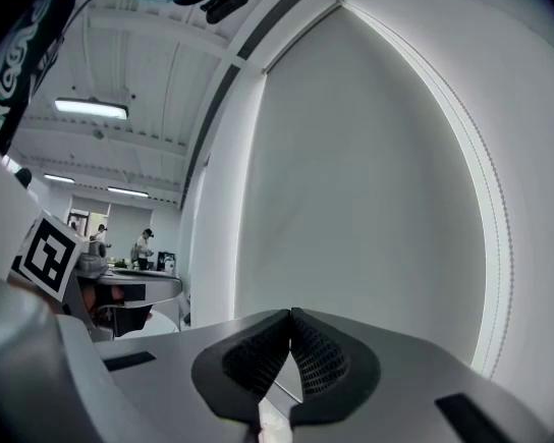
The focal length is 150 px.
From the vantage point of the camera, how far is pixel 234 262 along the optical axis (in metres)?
0.710

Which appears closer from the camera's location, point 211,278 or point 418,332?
point 418,332

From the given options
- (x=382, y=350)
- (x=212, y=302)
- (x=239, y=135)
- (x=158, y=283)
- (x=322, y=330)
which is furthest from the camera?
(x=239, y=135)

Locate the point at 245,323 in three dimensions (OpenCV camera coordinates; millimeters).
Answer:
(-19, 59, 79)

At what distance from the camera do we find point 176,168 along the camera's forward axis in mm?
3087

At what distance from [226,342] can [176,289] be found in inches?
6.02

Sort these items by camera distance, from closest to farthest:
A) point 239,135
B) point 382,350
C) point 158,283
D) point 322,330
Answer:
point 382,350 → point 322,330 → point 158,283 → point 239,135

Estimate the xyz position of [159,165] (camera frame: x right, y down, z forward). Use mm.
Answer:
(-2648, -1280, 2949)

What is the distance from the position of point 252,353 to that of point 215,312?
2.324 feet

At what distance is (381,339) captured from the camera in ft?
0.172

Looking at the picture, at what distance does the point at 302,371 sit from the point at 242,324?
5.4 centimetres

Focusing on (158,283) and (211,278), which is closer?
(158,283)

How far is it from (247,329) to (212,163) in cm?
94.3

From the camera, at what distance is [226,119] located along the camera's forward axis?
3.006 ft

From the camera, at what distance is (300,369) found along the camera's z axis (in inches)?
3.05

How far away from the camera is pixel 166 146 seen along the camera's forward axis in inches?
91.83

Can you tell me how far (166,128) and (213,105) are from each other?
1.142 metres

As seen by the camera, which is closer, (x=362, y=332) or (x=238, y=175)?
(x=362, y=332)

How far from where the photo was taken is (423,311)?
0.152m

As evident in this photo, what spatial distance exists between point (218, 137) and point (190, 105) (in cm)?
153.2

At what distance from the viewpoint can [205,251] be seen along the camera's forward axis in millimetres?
650

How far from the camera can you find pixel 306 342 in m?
0.077

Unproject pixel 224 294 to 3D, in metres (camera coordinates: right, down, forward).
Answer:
(-0.249, 0.338, 0.657)
